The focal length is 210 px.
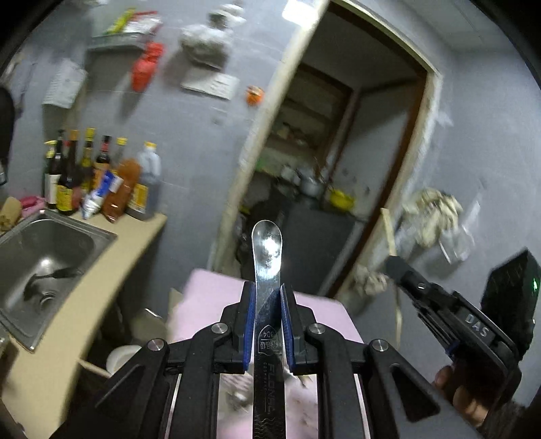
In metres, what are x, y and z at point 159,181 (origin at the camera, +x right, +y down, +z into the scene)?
(-0.353, -0.177, 0.603)

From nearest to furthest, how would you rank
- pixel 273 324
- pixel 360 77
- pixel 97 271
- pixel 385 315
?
pixel 273 324
pixel 97 271
pixel 385 315
pixel 360 77

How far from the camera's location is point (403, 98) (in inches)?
39.38

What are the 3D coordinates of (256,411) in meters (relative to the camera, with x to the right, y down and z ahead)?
(-0.005, 0.079, 0.068)

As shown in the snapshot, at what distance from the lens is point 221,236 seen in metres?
0.795

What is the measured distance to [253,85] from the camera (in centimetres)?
56.9

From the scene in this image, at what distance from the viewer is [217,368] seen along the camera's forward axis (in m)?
0.061

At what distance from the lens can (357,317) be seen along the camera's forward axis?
1057 mm

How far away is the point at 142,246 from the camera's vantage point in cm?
49.6

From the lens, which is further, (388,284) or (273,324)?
(388,284)

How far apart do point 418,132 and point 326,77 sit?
1.345 m

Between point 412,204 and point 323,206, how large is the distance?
2.101 ft

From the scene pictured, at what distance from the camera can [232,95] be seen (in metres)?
0.572

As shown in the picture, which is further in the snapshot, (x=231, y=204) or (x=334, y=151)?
(x=334, y=151)

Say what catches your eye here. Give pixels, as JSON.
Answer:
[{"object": "steel sink", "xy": [51, 257]}, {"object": "steel spoon", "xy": [267, 247]}]

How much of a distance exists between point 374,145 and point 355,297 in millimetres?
1100

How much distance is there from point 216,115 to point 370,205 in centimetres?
110.6

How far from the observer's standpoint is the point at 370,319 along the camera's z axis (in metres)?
0.957
